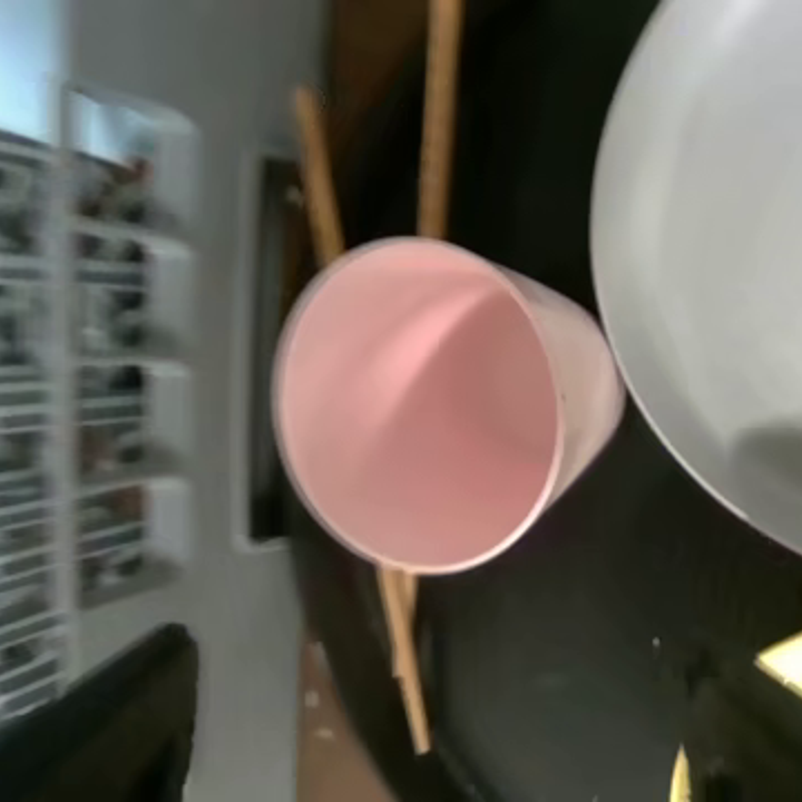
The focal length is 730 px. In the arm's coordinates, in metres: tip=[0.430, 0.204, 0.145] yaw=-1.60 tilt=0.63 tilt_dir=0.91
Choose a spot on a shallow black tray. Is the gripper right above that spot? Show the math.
Shallow black tray: at (640, 591)
Where the gripper would land: (680, 486)
Error right in the image: about -0.011 m
Error up in the image: about -0.035 m
Image right, in the arm's axes = (cos(yaw), sin(yaw)) = (cos(-1.60), sin(-1.60)) = (-0.029, -1.000)
Image up, in the arm's axes = (-sin(yaw), cos(yaw)) = (1.000, -0.029)
Move = error right * image right + error up * image up = -0.011 * (-0.029, -1.000) + (-0.035) * (1.000, -0.029) = (-0.035, 0.012) m
Target = tip + move = (0.430, 0.204) + (-0.035, 0.012) = (0.395, 0.216) m
Distance to move = sqrt((-0.035)^2 + 0.012^2) = 0.037 m
Lined up (within 0.02 m)? 0.037 >= 0.02, so no
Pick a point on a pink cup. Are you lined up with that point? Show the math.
Pink cup: at (451, 386)
Where the gripper would land: (680, 486)
Error right in the image: about -0.062 m
Error up in the image: about 0.029 m
Image right, in the arm's axes = (cos(yaw), sin(yaw)) = (cos(-1.60), sin(-1.60)) = (-0.029, -1.000)
Image up, in the arm's axes = (-sin(yaw), cos(yaw)) = (1.000, -0.029)
Move = error right * image right + error up * image up = -0.062 * (-0.029, -1.000) + 0.029 * (1.000, -0.029) = (0.031, 0.061) m
Target = tip + move = (0.430, 0.204) + (0.031, 0.061) = (0.461, 0.265) m
Distance to move = sqrt(0.031^2 + 0.061^2) = 0.068 m
Lined up (within 0.02 m)? 0.068 >= 0.02, so no
